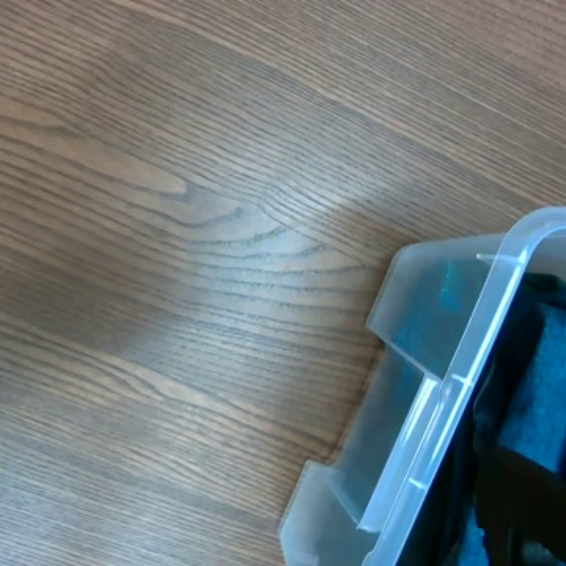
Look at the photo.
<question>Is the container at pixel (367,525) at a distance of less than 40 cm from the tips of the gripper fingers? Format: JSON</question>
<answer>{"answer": true}</answer>
